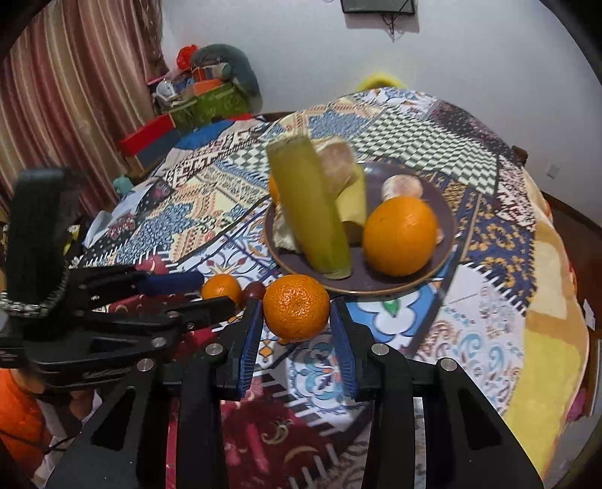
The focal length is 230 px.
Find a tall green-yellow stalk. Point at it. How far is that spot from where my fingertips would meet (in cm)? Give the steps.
Where the fingertips would meet: at (296, 313), depth: about 12.9 cm
Tall green-yellow stalk: at (312, 203), depth: about 15.9 cm
Ahead = object depth - fingertip depth = 15.9 - 12.9 = 3.0 cm
Right of the fingertips: about 1.2 cm
Down from the fingertips: about -6.8 cm
Total distance = sqrt(ahead^2 + right^2 + down^2) = sqrt(3.0^2 + 1.2^2 + (-6.8)^2) = 7.5 cm
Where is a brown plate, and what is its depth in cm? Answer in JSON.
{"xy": [444, 211], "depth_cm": 19.8}
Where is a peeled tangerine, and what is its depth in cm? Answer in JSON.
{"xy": [401, 186], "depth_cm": 22.6}
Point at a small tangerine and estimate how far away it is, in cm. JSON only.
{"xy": [222, 288], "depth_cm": 17.2}
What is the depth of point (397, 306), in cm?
15.8
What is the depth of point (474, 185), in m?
0.25
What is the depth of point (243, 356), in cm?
7.8
